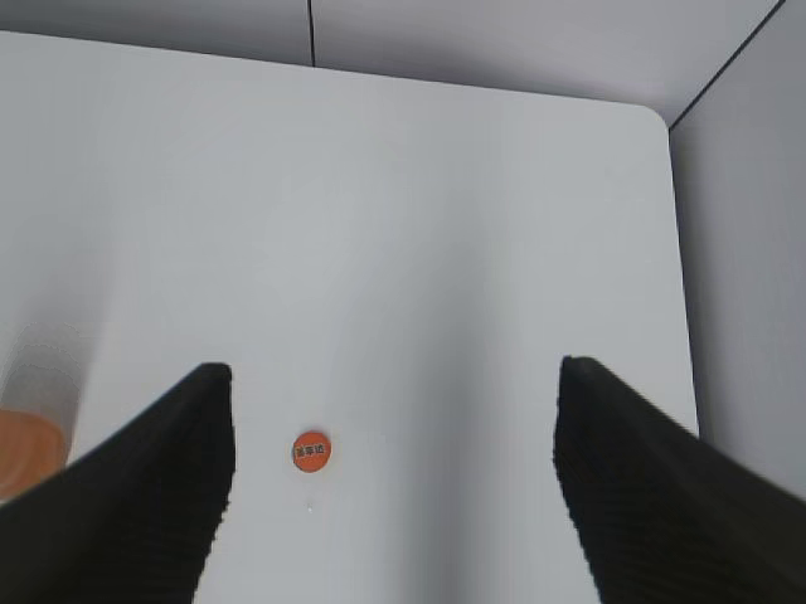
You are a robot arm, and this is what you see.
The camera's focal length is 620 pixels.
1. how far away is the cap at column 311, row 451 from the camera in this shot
approx. 48.6 cm
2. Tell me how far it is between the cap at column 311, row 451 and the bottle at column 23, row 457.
approx. 19.9 cm
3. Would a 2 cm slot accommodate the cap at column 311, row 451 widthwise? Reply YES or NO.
NO
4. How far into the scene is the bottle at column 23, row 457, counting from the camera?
approx. 43.0 cm
